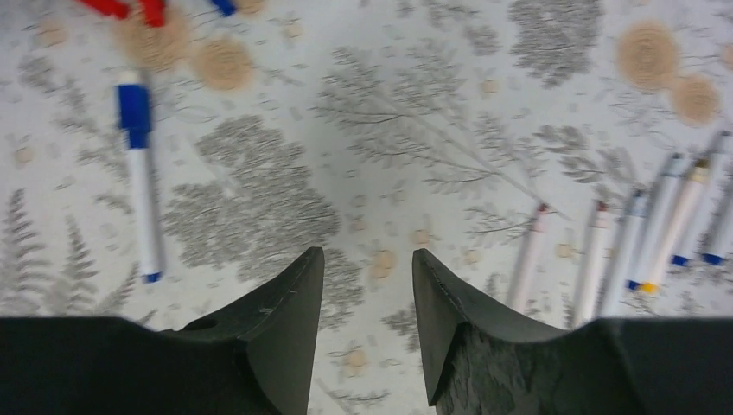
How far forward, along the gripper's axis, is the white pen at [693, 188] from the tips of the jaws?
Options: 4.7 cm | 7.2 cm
7.2 cm

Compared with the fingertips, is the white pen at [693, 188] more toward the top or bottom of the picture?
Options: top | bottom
top

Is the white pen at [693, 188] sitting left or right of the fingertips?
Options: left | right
right

